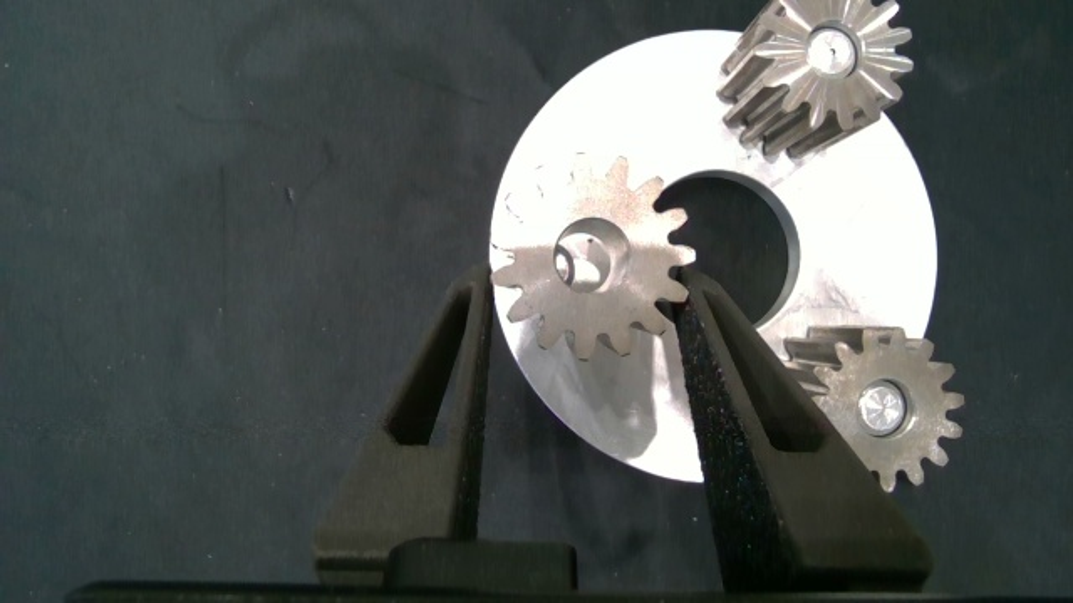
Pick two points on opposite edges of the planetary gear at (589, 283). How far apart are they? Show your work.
Physical span ≈ 4.0 cm
Edge pixels: (576, 354), (614, 160)
Span in pixels = √((614 − 576)² + (354 − 160)²) = 198 px
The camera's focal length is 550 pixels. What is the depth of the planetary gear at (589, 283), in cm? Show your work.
Distance from the camera = focal length × physical span / span in pixels = 550 × 4.0 / 198 = 11.1 cm
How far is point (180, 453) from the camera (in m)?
0.164
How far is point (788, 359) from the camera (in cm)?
16.3
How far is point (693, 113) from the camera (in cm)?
16.3
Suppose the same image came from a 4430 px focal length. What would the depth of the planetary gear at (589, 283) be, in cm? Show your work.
Distance from the camera = focal length × physical span / span in pixels = 4430 × 4.0 / 198 = 89.5 cm
